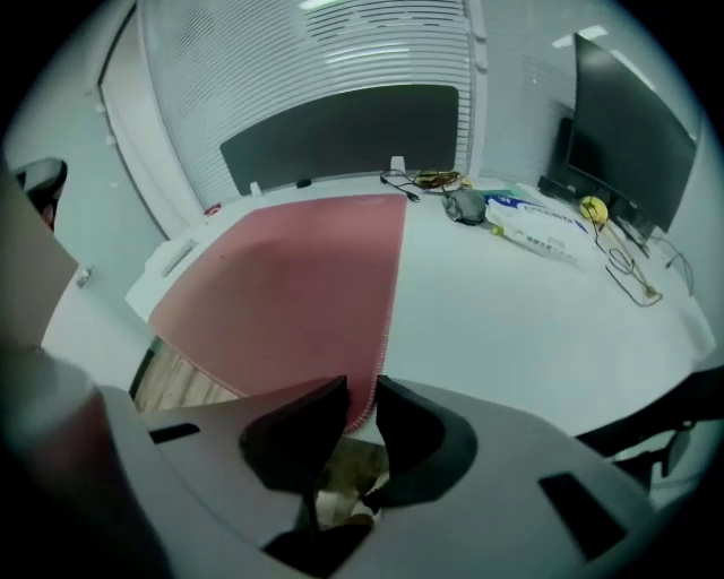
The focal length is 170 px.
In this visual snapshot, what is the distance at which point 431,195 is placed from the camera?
0.31m

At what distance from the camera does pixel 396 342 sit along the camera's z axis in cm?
12.9

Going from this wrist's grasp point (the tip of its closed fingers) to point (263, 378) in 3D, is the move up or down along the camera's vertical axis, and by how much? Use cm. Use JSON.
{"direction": "down", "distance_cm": 2.0}

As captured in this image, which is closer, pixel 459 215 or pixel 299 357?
pixel 299 357

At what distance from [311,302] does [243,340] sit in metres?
0.08

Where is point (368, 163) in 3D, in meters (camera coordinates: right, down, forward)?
(0.019, -0.374, 0.427)

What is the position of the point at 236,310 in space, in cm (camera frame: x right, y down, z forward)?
(-13.5, 2.0, 16.0)

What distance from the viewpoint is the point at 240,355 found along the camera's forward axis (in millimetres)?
141

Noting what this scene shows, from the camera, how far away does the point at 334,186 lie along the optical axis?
436 mm

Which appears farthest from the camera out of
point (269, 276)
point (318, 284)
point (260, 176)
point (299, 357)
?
point (260, 176)

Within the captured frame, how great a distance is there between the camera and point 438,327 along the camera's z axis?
0.427ft

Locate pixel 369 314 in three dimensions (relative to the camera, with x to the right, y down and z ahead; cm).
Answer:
(0.7, 2.0, 14.8)

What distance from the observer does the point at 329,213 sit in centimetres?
30.5

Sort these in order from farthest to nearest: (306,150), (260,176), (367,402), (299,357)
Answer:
(260,176) → (306,150) → (299,357) → (367,402)

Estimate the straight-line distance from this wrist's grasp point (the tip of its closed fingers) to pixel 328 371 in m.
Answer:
0.02

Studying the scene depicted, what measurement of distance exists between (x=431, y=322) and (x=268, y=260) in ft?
0.75

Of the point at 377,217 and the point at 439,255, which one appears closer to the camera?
the point at 439,255

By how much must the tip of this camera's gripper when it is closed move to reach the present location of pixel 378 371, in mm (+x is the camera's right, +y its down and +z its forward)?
(19, 3, 7)

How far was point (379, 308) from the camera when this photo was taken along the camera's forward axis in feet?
0.50

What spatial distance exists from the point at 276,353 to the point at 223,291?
0.15 meters

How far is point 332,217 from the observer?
11.36 inches

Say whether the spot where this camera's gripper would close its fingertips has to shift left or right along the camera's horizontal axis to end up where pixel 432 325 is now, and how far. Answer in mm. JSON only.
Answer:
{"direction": "right", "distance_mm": 65}

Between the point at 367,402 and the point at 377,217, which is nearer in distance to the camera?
the point at 367,402

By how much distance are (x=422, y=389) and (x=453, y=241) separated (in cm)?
17.9

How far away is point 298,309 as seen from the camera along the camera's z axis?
0.502 feet

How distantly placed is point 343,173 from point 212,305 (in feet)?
1.64

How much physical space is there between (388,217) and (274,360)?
9.85 inches
